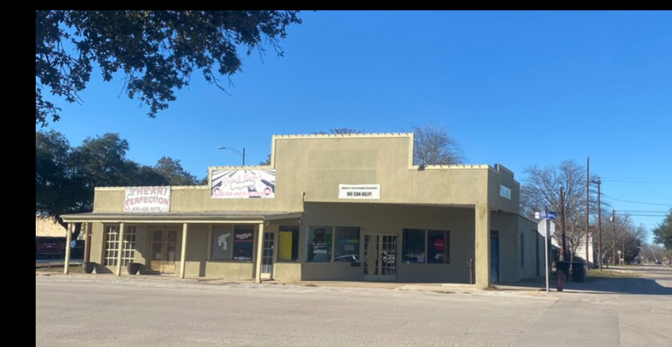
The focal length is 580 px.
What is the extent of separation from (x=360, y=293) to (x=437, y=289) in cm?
352

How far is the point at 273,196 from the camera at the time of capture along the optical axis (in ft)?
83.1

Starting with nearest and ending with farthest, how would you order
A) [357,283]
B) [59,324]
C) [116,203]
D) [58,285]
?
[59,324]
[58,285]
[357,283]
[116,203]

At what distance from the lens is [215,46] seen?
7773 millimetres

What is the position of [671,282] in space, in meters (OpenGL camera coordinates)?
(19.86, -6.43, -34.41)

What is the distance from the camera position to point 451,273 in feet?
87.4

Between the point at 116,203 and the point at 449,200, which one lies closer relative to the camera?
the point at 449,200

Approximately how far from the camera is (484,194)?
22.0 meters

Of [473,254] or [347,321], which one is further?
[473,254]

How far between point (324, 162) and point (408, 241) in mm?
5504

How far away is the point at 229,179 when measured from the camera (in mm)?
26281

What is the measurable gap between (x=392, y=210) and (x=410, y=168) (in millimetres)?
3596

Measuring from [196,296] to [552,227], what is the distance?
43.2 ft

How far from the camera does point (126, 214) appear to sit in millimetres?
26891

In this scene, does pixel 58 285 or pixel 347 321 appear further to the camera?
pixel 58 285

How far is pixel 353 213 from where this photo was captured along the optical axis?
25672mm

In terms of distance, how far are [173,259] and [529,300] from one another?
16.4m

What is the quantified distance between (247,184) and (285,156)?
223cm

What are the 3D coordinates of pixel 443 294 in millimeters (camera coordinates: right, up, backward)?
(3667, -4128, -19906)

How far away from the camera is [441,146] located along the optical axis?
1876 inches

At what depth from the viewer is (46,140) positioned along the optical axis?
140 ft

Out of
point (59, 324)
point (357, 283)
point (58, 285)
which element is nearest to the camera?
point (59, 324)

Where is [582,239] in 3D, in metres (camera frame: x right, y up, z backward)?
(28.46, -7.59, -67.06)
